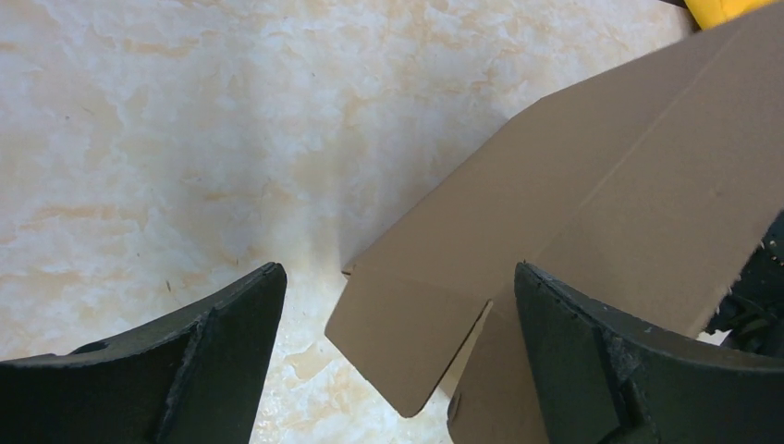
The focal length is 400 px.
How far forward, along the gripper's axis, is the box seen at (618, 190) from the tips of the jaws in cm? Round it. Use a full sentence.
Looking down the gripper's axis, the fingertips are behind the box seen at (618, 190) by 4 cm.
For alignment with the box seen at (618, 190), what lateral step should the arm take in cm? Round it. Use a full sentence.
The left/right displacement of the box seen at (618, 190) relative to the tool tip is 10 cm right.
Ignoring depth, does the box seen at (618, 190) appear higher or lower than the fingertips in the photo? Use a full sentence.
In the photo, the box seen at (618, 190) appears higher than the fingertips.
